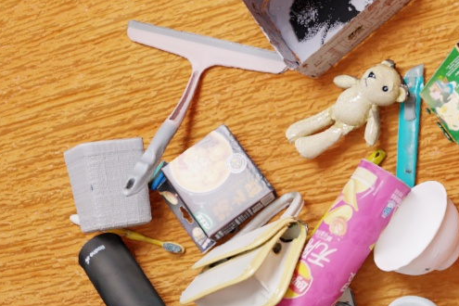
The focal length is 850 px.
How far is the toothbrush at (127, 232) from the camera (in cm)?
118.4
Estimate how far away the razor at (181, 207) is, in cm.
113.6
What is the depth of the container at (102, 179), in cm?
113.9
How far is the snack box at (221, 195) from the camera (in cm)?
109.8
